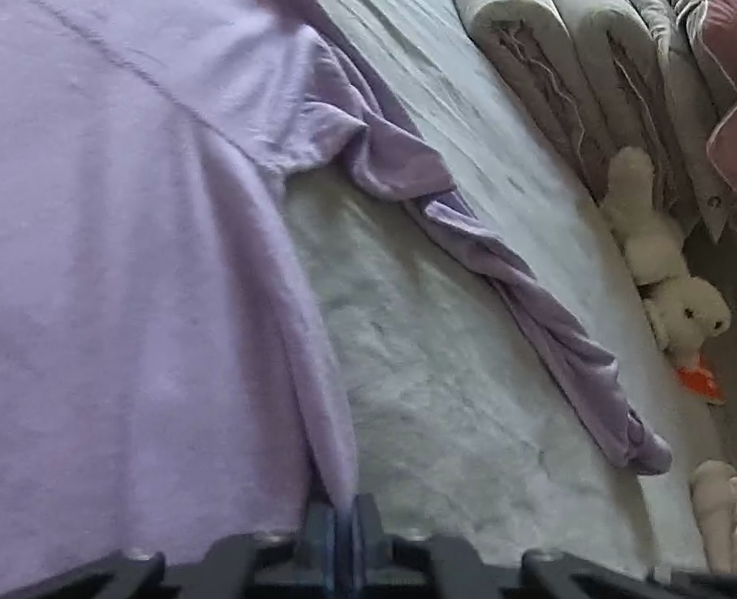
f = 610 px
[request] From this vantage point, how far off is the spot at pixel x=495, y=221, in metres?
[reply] 0.420 metres.
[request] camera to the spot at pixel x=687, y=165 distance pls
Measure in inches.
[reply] 33.9 inches.
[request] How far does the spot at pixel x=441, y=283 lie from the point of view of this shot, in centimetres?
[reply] 29.0 centimetres.
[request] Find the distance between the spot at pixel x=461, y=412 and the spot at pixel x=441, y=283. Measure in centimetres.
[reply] 7.2 centimetres.
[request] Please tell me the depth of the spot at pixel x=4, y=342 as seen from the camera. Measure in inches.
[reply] 3.9 inches.
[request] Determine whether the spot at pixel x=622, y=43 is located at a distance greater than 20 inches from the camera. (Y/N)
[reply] Y.
